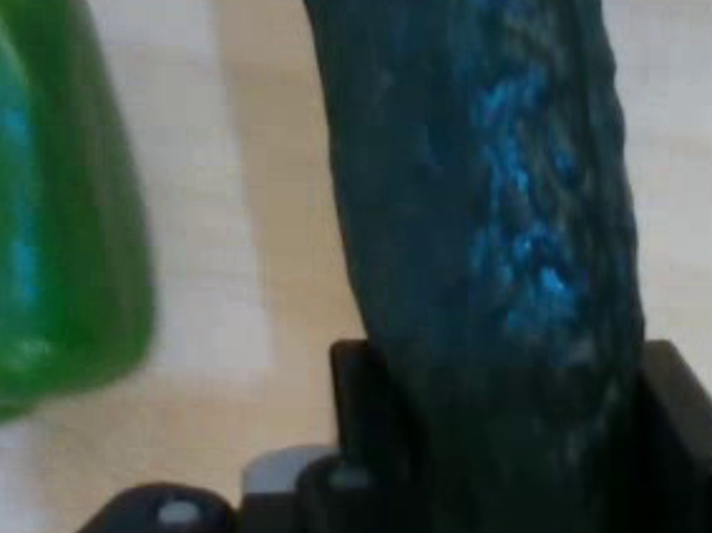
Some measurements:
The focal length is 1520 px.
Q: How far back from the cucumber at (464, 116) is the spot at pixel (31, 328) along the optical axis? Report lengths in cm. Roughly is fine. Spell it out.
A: Nine centimetres
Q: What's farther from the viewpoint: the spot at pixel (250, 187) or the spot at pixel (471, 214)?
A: The spot at pixel (250, 187)
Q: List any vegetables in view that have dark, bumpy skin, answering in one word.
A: cucumber
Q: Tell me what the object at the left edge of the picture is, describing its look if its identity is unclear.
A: a shiny, rounded green object
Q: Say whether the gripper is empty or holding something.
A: holding something
